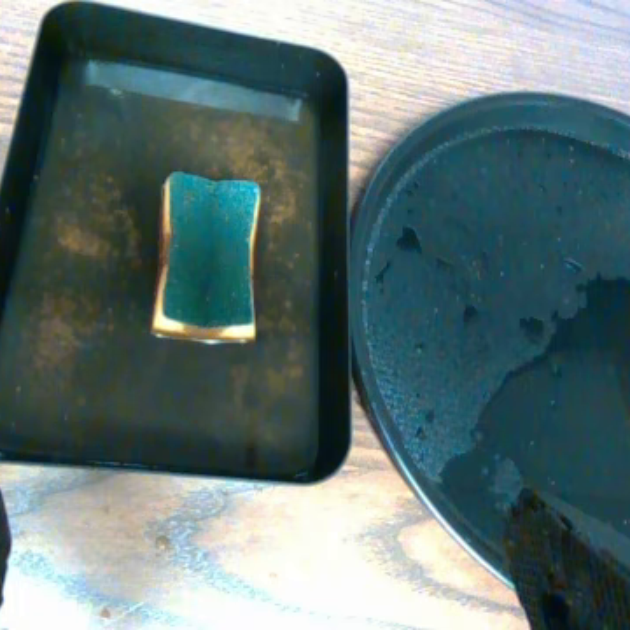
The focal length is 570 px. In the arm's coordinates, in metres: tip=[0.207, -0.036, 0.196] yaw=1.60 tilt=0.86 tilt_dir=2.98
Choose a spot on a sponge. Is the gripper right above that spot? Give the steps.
Sponge: pixel (209, 221)
Spot straight below the gripper: (165, 533)
Offset right in the image ≈ 0.011 m
Offset up in the image ≈ 0.160 m
Image right, in the arm's axes = (cos(yaw), sin(yaw)) = (cos(1.60), sin(1.60)) = (-0.029, 1.000)
Image up, in the arm's axes = (-sin(yaw), cos(yaw)) = (-1.000, -0.029)
Move = offset right × image right + offset up × image up = 0.011 × (-0.029, 1.000) + 0.160 × (-1.000, -0.029) = (-0.160, 0.006) m
New position = tip + move = (0.207, -0.036) + (-0.160, 0.006) = (0.047, -0.030) m
Length of the move = √((-0.160)² + 0.006²) = 0.160 m
Lined up (within 0.02 m)? 0.160 ≥ 0.02, so no
